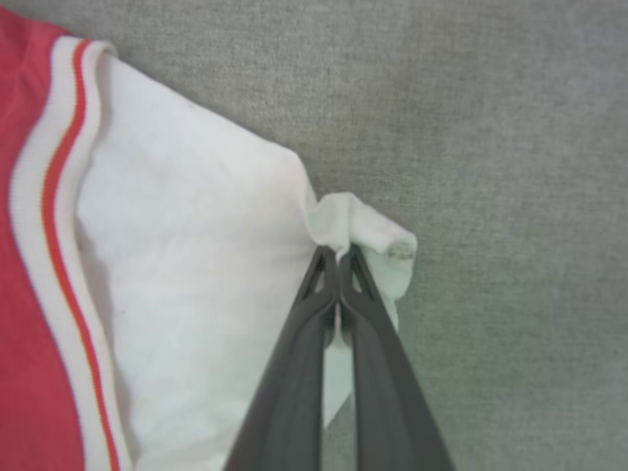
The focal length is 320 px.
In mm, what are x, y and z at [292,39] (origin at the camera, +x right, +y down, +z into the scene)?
(-6, -59, 95)

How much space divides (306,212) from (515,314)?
82 millimetres

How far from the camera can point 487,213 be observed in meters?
0.10

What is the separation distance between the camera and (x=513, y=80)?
95 mm

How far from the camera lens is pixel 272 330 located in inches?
4.19

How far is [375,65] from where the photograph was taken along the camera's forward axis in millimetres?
95

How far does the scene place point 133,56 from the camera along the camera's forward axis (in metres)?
0.10

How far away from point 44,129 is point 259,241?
70 millimetres

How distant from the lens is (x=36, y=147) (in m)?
0.09

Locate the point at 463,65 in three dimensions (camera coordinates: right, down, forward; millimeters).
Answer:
(46, -53, 95)

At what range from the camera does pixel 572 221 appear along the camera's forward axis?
0.334 ft

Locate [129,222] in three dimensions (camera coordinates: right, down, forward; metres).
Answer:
(-0.057, -0.004, 0.102)

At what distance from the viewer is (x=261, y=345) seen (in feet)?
0.35

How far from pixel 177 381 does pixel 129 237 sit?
0.167ft

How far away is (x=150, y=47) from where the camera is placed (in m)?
0.10

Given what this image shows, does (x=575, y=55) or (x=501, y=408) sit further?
(x=501, y=408)

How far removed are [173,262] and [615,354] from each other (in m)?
0.16

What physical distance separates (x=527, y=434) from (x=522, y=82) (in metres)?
0.13

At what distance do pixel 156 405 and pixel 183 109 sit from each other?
98 mm
